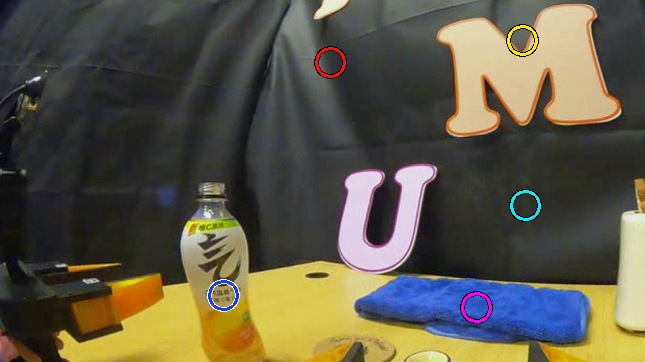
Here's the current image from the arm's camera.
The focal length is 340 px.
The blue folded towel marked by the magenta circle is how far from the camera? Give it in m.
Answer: 0.389 m
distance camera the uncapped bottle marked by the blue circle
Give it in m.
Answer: 0.296 m
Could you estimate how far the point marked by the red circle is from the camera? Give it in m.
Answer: 1.131 m
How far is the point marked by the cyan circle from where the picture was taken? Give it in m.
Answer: 0.613 m
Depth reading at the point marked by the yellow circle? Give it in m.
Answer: 0.589 m
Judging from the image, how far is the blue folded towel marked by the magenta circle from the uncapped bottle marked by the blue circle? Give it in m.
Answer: 0.327 m
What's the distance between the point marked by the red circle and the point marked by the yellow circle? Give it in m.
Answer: 0.686 m
